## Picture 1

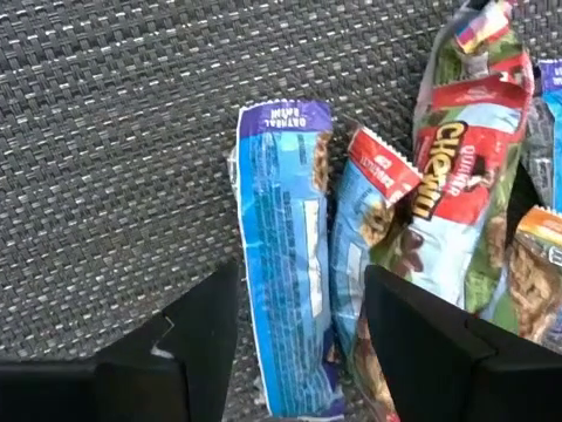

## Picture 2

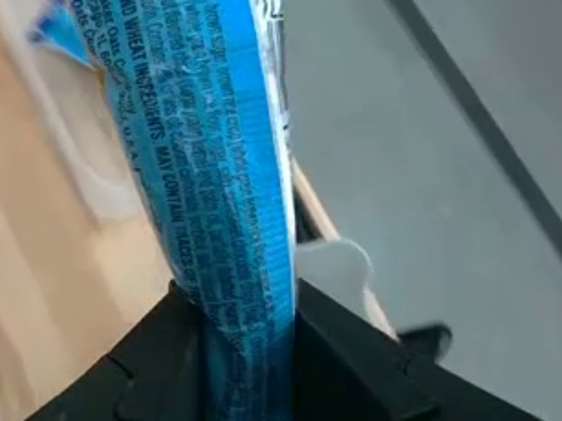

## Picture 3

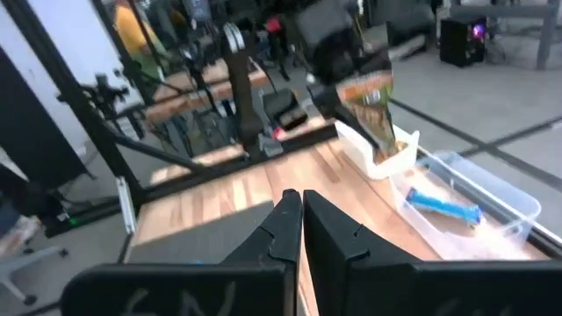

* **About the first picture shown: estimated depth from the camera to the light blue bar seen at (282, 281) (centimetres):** 13.0
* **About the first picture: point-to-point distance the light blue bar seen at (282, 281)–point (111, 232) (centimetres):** 6.3
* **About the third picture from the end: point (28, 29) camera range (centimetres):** 10.8
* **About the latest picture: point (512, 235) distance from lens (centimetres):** 40.7
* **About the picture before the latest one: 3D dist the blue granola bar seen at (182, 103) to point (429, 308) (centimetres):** 149.0
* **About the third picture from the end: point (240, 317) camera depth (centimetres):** 15.5
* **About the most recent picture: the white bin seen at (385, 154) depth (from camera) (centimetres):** 28.1
